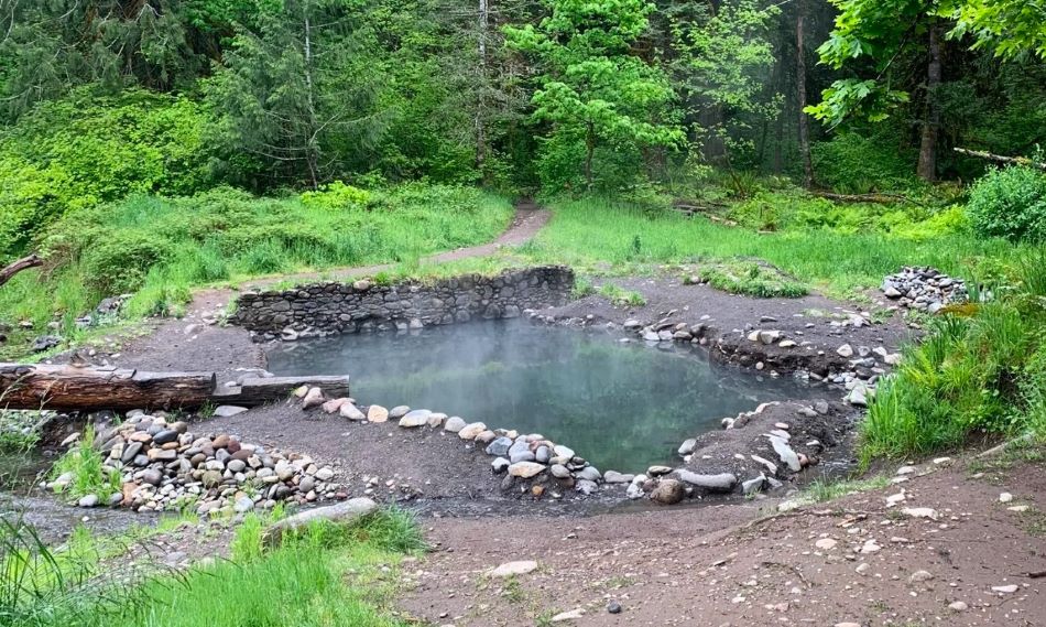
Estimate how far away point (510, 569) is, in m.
4.312
